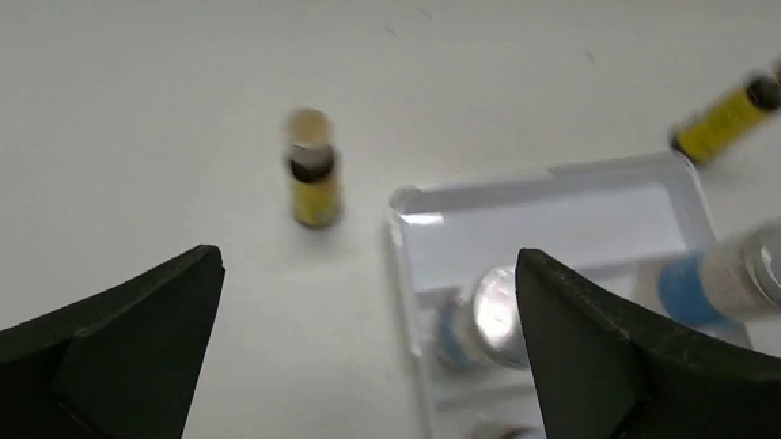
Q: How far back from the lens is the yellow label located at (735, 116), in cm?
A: Around 46 centimetres.
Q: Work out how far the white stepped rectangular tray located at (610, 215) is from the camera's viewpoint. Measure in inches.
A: Around 19 inches.
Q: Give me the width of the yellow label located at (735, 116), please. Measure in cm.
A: Around 4 centimetres.
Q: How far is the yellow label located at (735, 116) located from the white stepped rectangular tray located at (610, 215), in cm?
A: Around 13 centimetres.
